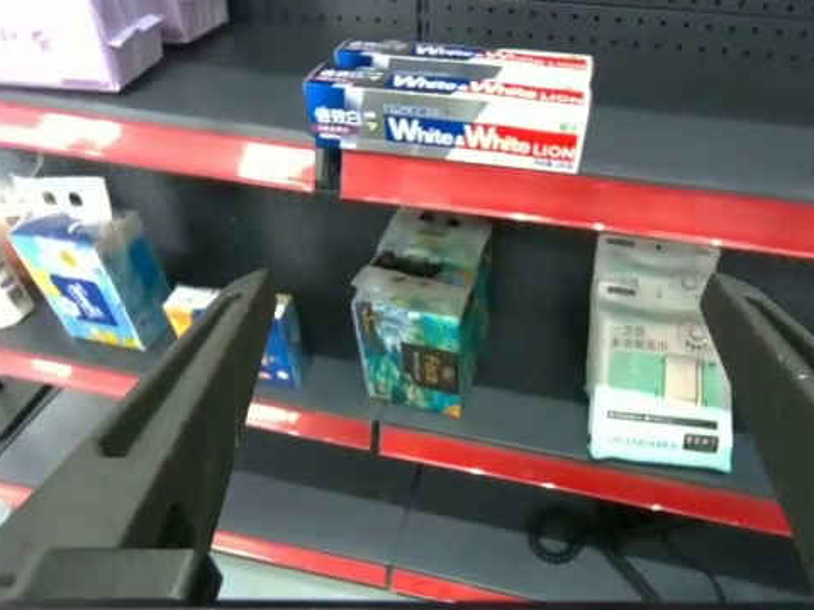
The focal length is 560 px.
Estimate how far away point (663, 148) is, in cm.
47.0
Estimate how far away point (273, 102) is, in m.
0.51
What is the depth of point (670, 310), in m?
0.74
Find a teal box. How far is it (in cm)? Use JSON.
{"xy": [90, 261], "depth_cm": 69.9}
